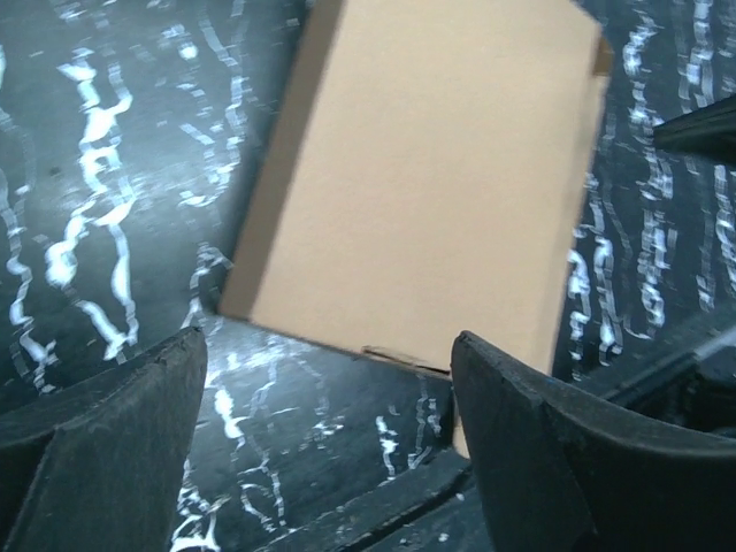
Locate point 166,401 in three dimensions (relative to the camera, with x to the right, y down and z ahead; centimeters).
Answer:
(-4.6, 2.9, 11.0)

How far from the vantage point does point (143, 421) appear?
0.318ft

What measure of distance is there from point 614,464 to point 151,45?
0.279 meters

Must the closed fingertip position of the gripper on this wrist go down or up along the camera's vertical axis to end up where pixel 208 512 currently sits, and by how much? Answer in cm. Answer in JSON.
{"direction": "down", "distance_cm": 11.2}

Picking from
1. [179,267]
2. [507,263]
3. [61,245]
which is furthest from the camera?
[507,263]

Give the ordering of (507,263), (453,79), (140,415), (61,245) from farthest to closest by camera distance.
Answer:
(507,263) → (453,79) → (61,245) → (140,415)

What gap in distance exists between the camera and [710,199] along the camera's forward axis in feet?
1.811

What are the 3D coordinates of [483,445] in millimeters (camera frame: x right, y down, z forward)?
(27, 40, 118)

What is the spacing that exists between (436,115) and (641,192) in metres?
0.306

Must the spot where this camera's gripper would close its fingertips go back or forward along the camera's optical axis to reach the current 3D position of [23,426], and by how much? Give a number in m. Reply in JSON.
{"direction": "back", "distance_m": 0.076}

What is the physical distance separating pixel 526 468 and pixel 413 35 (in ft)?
0.785

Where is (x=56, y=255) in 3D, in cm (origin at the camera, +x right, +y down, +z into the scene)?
(-15.1, -1.0, 23.0)

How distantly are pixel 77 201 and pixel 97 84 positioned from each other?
60mm

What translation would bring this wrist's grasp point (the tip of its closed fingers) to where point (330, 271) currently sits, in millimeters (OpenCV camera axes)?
(-6, -21, 91)

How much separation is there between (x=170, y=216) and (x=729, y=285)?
59.7 centimetres

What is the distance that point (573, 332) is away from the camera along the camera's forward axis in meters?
0.431

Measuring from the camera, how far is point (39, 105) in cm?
22.6

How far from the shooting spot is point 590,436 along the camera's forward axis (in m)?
0.073

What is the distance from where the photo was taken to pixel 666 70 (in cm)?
51.1

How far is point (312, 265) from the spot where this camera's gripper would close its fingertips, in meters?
0.090

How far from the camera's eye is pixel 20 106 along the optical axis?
222 millimetres

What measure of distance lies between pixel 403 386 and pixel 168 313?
0.531 feet

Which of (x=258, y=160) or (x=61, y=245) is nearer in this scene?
(x=61, y=245)

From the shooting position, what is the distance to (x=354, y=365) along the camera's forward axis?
1.043ft

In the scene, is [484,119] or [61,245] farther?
[484,119]

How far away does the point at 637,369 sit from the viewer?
1.579 ft

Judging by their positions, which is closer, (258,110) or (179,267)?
(179,267)
